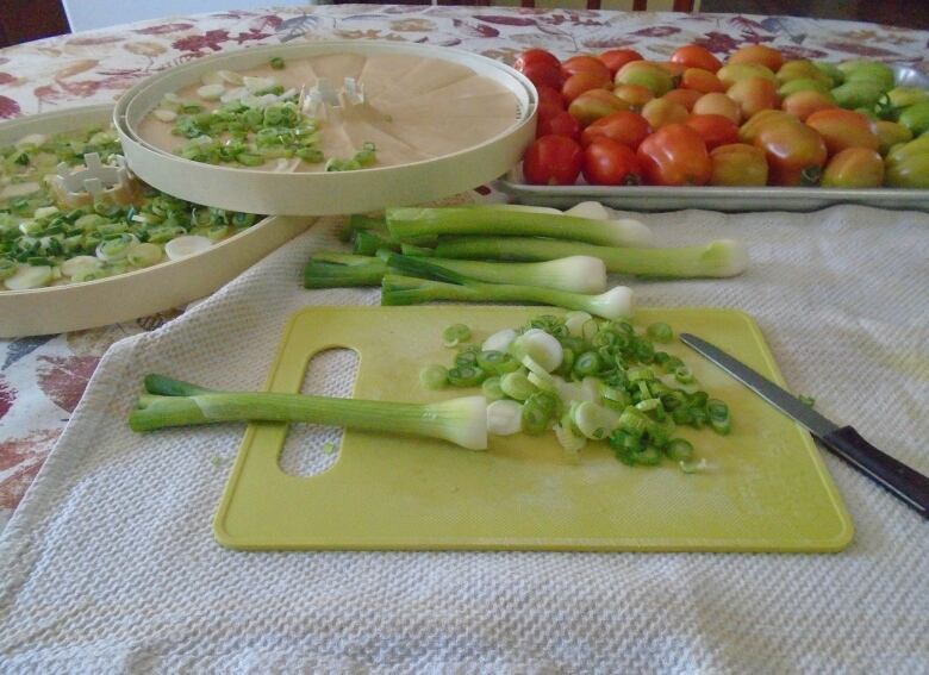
<question>Please work out how wide the red tomato at x=792, y=152 is. Roughly is fine.</question>
<answer>6 centimeters</answer>
<question>What size is the bunch of green onions at x=493, y=251 along its longest edge? Roughly is fine.</question>
<answer>31 centimeters</answer>
<question>Am I right that the orange tomato at x=675, y=157 is wider than 10 centimeters? Write 1 for yes and 0 for no.</question>
<answer>0</answer>
<question>farther from camera: the bunch of green onions at x=493, y=251 or the kitchen knife at x=828, y=431?</question>
<answer>the bunch of green onions</answer>
